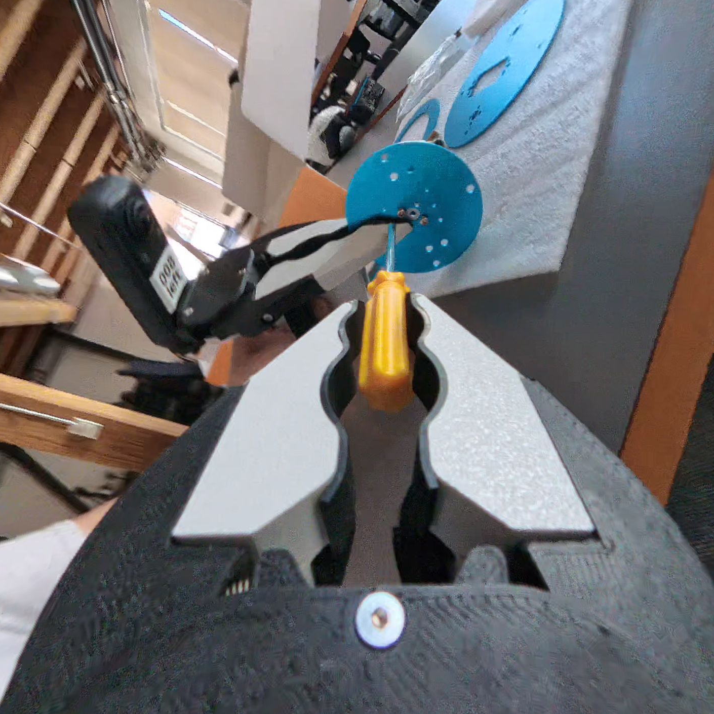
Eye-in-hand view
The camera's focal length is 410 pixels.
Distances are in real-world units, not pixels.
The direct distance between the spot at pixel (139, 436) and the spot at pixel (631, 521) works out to 2.915m.
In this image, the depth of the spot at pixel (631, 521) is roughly 0.063m.
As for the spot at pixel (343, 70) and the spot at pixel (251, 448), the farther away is the spot at pixel (343, 70).
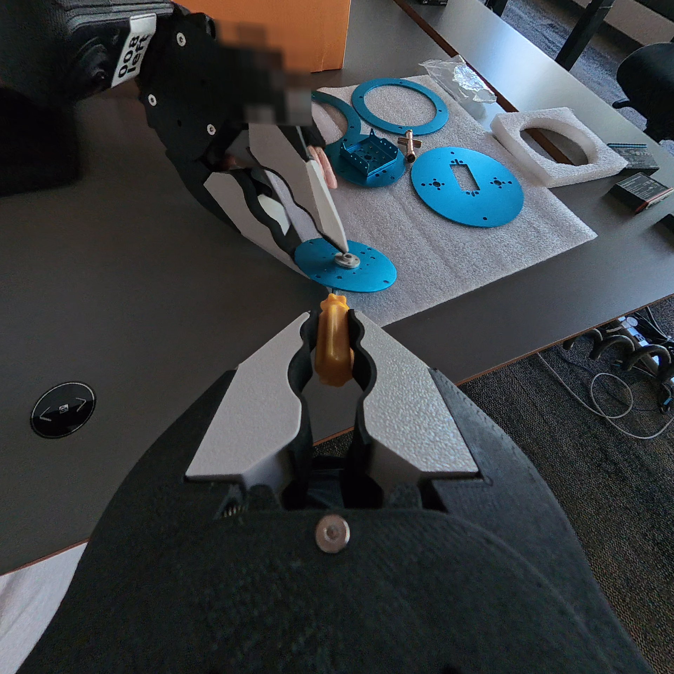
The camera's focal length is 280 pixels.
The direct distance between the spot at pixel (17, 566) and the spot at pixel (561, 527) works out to 0.238m.
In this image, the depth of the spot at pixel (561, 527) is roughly 0.054m.
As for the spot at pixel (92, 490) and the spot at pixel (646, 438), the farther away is the spot at pixel (646, 438).
